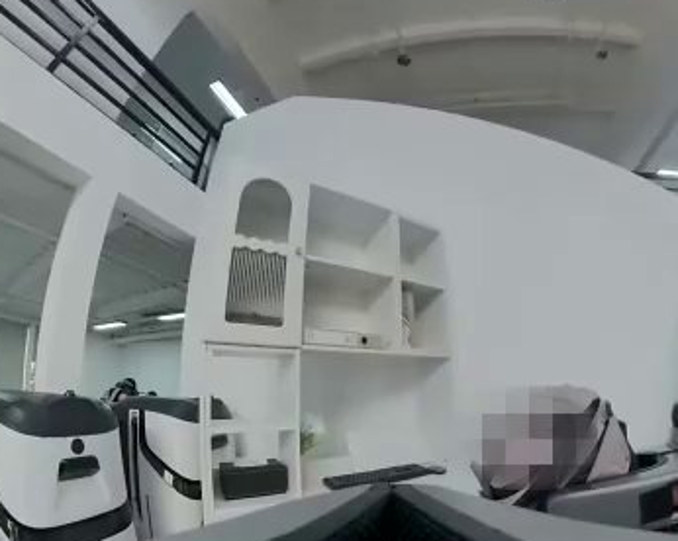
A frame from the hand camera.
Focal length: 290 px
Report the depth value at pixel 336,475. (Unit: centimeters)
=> 97.0 centimeters or so.
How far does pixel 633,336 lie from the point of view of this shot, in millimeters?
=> It's about 1012 millimeters away.
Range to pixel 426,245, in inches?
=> About 58.8 inches.
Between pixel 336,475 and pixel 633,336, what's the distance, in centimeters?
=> The distance is about 157.0 centimeters.
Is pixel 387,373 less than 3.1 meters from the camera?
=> Yes
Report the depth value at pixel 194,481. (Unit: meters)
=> The camera is 1.144 meters from pixel 194,481.
